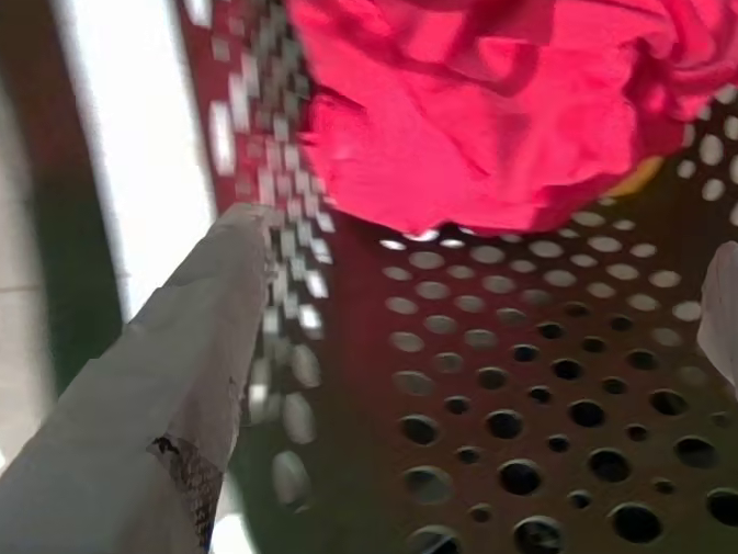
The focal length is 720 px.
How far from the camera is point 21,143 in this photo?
489 mm

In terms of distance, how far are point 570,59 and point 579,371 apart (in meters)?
0.15

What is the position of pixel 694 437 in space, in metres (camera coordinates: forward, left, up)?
(0.289, -0.137, -0.067)

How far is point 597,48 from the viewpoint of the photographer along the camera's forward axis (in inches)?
9.89

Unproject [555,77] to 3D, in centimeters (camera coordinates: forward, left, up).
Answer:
(26.4, -7.0, 7.5)

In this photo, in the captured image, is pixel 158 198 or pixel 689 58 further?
pixel 158 198

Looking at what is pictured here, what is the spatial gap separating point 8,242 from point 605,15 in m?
0.44

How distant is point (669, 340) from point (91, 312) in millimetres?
409

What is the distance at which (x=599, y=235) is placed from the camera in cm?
41.0

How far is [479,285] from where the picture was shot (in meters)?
0.38

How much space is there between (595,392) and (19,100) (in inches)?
15.76

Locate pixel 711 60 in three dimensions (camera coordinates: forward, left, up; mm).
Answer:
(278, -138, 87)

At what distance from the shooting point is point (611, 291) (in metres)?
0.37

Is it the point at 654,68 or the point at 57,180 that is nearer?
the point at 654,68

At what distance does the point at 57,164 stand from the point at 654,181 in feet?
1.28

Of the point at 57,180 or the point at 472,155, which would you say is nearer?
the point at 472,155

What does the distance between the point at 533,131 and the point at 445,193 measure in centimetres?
5.9

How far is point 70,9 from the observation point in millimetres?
460

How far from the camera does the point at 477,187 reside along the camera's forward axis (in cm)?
31.9

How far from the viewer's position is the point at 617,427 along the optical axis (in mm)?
297

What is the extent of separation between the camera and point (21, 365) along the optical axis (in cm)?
55.7
